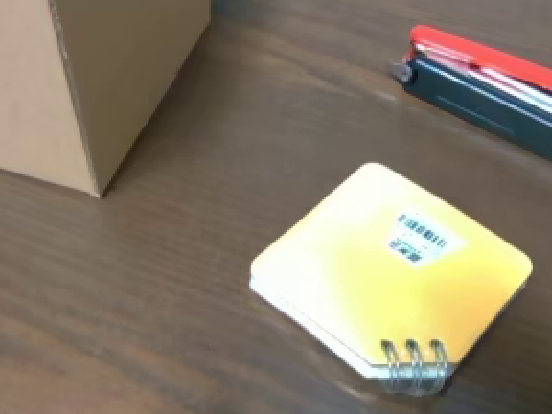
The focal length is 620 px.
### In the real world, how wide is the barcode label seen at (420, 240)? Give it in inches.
0.9 in

